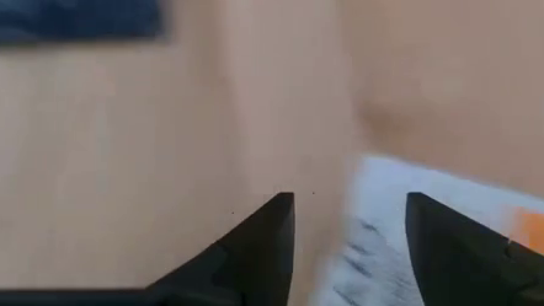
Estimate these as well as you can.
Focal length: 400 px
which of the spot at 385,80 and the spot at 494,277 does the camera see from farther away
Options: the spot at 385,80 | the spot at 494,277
the spot at 385,80

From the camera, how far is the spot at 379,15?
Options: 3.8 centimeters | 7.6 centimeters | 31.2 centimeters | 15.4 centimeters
15.4 centimeters

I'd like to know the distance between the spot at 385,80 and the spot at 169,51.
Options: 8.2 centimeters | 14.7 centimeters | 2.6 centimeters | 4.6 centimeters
8.2 centimeters

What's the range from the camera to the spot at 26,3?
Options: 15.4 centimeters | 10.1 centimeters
15.4 centimeters

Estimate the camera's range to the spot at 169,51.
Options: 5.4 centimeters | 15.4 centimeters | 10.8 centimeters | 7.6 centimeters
15.4 centimeters

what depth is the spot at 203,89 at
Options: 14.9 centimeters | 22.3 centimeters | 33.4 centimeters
14.9 centimeters

